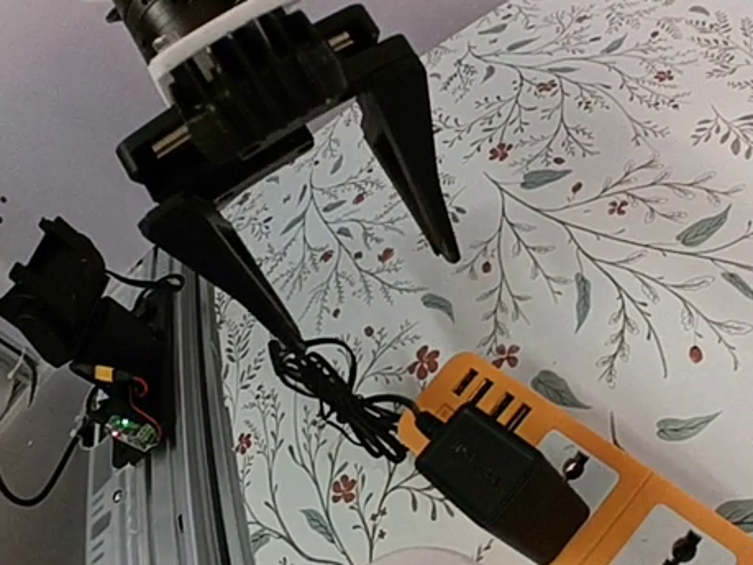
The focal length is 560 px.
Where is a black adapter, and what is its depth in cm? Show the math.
Pixel: (488, 470)
Endpoints: (464, 513), (524, 441)
Size in pixels = √((524 - 464)² + (513 - 441)²) = 94 px
Physical size ≈ 2.5 cm
Depth = focal length × physical size / size in pixels = 560 × 2.5 / 94 = 14.9 cm
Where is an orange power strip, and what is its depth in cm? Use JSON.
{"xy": [643, 534], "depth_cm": 16.4}
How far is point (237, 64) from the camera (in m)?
0.101
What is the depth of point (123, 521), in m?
0.358
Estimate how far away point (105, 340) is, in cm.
39.0
